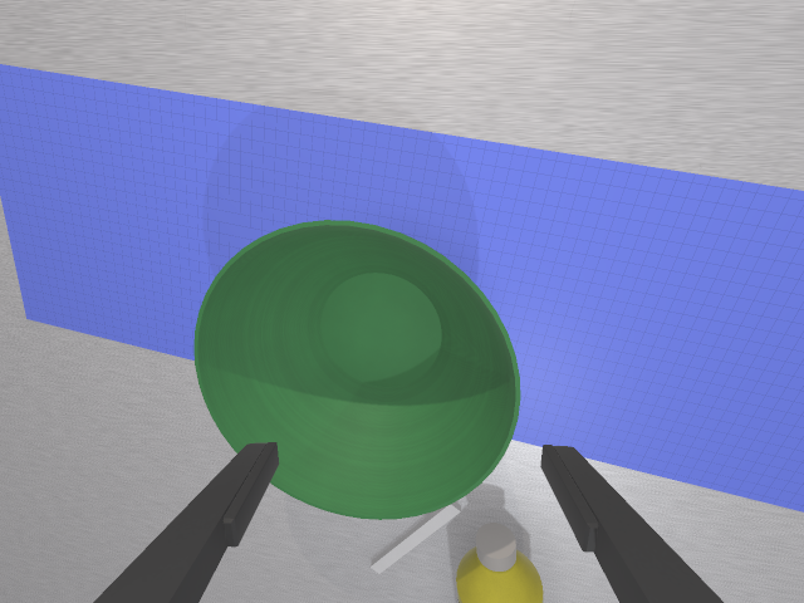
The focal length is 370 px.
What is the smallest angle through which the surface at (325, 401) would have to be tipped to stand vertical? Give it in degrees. 35
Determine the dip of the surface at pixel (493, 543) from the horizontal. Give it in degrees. 90
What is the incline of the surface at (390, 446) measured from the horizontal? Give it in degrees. 60
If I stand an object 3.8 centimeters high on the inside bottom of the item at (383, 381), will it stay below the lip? yes
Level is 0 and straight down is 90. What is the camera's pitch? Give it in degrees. 69
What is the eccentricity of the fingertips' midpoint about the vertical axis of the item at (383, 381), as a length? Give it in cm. 6.7
